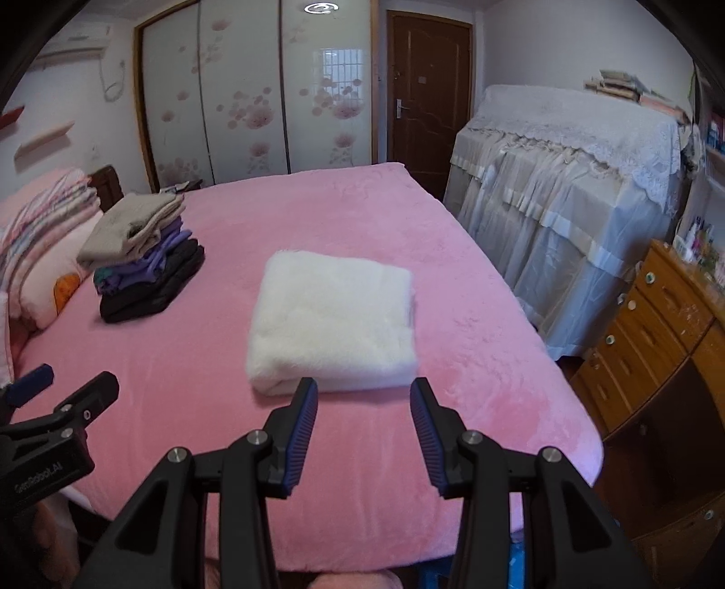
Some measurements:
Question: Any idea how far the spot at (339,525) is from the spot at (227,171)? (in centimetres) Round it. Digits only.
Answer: 253

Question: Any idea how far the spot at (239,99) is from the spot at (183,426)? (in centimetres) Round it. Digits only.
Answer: 235

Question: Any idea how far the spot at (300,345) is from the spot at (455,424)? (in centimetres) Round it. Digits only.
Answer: 32

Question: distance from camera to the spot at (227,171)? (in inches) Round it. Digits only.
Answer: 77

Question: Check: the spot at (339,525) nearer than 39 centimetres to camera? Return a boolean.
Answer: True

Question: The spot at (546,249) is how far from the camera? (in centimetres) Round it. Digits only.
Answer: 95

